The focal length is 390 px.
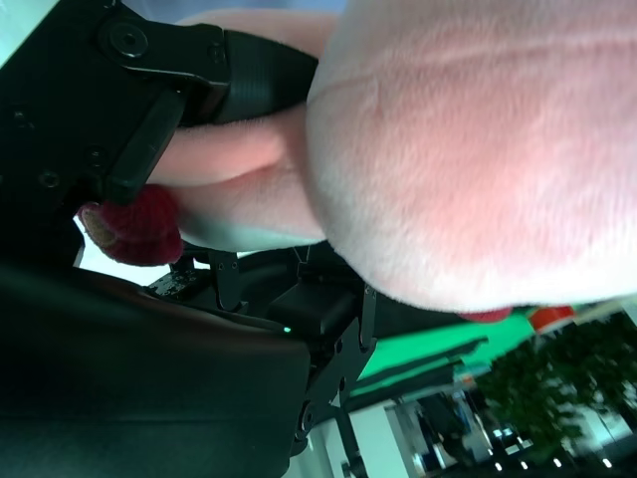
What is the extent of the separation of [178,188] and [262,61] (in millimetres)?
31

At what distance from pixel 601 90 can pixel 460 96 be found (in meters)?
0.019

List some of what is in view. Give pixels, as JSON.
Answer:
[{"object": "doll", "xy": [478, 149]}]

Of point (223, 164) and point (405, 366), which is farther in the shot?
point (405, 366)

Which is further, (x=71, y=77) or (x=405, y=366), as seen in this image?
(x=405, y=366)

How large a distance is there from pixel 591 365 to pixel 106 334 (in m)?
4.377

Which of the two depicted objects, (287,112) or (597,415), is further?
(597,415)

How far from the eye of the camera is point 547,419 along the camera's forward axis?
349.5 centimetres

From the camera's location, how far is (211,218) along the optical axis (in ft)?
0.272

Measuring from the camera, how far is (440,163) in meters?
0.062

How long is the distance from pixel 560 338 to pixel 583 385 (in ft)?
1.448

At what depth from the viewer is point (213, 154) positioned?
7.6 centimetres

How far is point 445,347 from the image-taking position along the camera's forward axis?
0.920m

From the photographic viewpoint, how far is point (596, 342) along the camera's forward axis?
3.469m

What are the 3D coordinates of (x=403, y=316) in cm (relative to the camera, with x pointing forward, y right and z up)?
(77.1, 16.2, -14.6)

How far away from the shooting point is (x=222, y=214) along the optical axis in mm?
82

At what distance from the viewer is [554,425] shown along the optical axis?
3476mm

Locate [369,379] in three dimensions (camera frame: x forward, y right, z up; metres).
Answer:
(0.982, 0.122, -0.346)
